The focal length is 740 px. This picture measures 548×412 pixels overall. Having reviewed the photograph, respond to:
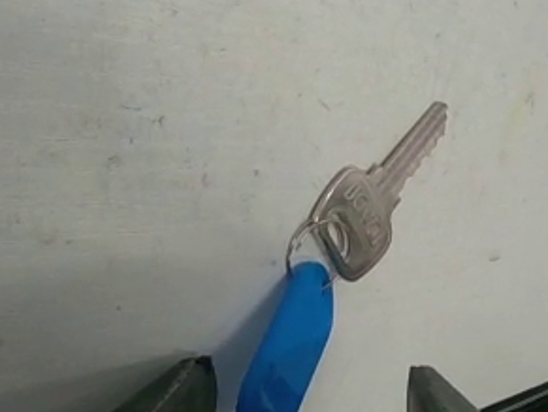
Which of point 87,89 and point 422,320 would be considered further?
point 422,320

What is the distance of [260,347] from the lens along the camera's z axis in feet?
0.519

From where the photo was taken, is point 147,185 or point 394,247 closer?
point 147,185

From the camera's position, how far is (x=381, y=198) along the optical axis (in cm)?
17.9

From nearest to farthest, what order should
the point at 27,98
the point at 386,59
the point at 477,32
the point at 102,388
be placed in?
1. the point at 27,98
2. the point at 102,388
3. the point at 386,59
4. the point at 477,32

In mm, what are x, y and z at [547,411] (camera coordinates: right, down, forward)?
(116, 87, 301)

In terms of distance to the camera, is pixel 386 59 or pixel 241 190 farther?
pixel 386 59

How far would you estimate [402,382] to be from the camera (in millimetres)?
209

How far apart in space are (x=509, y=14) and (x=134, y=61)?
4.70 inches

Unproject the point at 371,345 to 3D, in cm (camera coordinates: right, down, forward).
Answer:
(2.6, 3.7, 19.3)

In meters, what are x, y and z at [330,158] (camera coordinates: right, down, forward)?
(0.013, -0.010, 0.165)

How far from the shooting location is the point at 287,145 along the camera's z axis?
0.155m

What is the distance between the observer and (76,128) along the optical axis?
12.1 cm

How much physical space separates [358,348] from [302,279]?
0.037 m

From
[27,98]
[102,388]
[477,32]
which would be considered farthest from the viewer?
[477,32]

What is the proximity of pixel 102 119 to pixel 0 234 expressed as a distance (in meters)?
0.024

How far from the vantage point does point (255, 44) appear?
0.471 ft

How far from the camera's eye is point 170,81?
0.433 feet

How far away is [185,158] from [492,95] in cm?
10.6

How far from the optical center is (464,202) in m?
0.209

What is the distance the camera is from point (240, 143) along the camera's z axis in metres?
0.146

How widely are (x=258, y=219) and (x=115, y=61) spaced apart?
45 millimetres

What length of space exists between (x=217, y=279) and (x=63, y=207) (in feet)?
0.124
